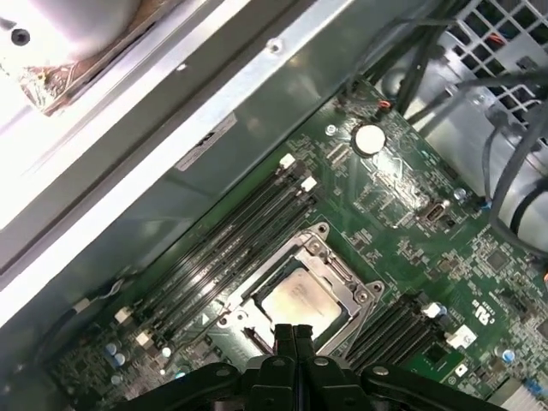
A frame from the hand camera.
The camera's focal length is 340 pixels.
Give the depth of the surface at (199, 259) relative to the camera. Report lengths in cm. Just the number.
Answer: 23.5
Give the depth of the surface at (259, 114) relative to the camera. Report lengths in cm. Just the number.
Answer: 15.1
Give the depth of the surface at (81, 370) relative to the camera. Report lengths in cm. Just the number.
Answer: 23.5
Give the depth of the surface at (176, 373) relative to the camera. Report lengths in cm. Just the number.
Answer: 23.3
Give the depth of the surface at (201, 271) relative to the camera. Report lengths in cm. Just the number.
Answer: 23.5
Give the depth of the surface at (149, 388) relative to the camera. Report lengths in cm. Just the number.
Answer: 23.4
